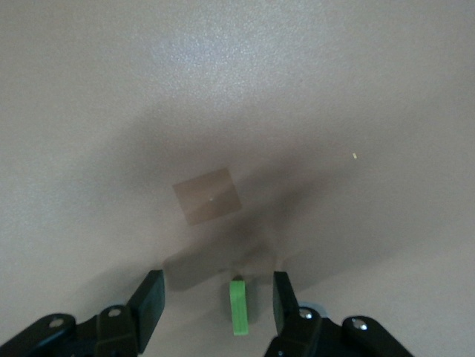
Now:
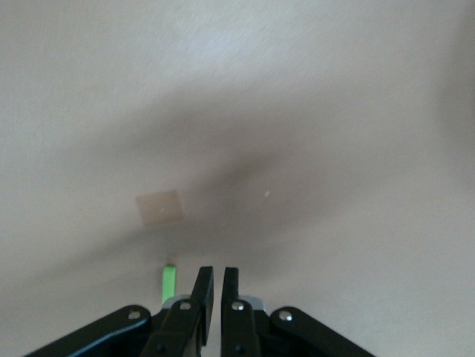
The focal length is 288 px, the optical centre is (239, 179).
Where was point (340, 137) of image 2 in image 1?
[456, 53]
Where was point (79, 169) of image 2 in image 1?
[96, 152]
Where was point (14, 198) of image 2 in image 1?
[17, 204]
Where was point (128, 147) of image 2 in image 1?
[158, 112]
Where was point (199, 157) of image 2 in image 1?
[256, 112]
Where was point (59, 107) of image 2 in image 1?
[63, 68]
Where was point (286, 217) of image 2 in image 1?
[387, 185]
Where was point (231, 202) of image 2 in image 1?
[306, 173]
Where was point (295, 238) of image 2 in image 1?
[403, 215]
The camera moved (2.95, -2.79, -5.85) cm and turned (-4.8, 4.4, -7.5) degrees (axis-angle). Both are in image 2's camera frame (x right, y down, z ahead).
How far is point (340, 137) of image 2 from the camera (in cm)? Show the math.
Same point in image 1: (456, 53)
Lens distortion: small
Without the rotation = (456, 53) rotated by (4.8, -4.4, 7.5) degrees = (446, 59)
Parallax in x = 446 - 340 = 106 px
Pixels from centre = 446 - 239 = 207 px
Depth = (focal length × move right - pixels from centre × move ahead) / parallax = (288 × 2.95 - 207 × (-5.85)) / 106 = (849.6 - (-1210.95)) / 106 = 2060.55 / 106 = 19.4 cm
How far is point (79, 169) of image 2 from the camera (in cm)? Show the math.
Same point in image 1: (96, 152)
Lens distortion: small
Without the rotation = (96, 152) rotated by (4.8, -4.4, 7.5) degrees = (72, 105)
Parallax in y = 105 - 169 = -64 px
Pixels from centre = 105 - 179 = -74 px
Depth = (focal length × move down - pixels from centre × move ahead) / parallax = (288 × (-2.79) - (-74) × (-5.85)) / (-64) = (-803.52 - 432.9) / (-64) = -1236.42 / (-64) = 19.3 cm
